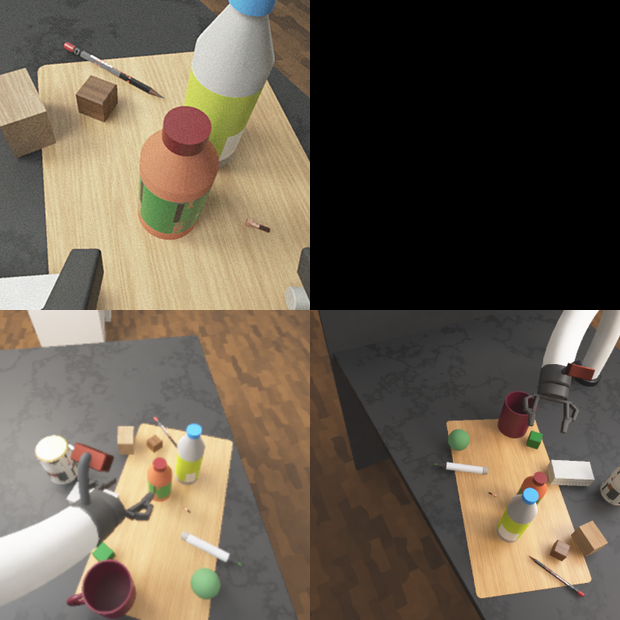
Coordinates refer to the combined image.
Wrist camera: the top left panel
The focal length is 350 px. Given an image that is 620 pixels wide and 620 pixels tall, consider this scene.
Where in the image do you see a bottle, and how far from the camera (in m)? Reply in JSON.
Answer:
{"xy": [176, 174], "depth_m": 0.225}

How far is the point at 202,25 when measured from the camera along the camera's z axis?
18.68 inches

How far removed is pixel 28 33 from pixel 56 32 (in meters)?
0.03

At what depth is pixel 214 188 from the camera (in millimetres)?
337

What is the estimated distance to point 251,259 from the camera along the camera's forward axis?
0.30 m

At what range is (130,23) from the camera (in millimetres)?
467

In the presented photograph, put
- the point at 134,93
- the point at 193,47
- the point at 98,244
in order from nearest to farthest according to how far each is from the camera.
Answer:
the point at 98,244 < the point at 134,93 < the point at 193,47

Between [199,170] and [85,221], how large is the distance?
13.3 cm

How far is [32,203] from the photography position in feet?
1.05

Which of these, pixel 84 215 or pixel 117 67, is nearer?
pixel 84 215

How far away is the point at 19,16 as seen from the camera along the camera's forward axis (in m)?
0.46

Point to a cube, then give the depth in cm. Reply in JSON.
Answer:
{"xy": [97, 98], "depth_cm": 34.9}

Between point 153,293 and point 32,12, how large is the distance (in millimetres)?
386

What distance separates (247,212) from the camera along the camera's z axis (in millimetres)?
325

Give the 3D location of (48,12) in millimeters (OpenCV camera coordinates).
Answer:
(-140, -189, 468)

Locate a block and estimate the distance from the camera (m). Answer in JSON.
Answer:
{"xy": [19, 111], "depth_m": 0.310}

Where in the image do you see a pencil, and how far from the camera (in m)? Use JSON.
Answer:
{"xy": [111, 70], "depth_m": 0.404}

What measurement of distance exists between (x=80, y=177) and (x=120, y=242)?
75 millimetres

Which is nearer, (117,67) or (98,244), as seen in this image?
(98,244)

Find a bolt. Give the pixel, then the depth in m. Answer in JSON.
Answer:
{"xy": [256, 225], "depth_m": 0.312}

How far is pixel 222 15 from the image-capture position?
0.24m

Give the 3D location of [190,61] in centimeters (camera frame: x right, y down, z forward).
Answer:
(4.4, -11.5, 43.1)
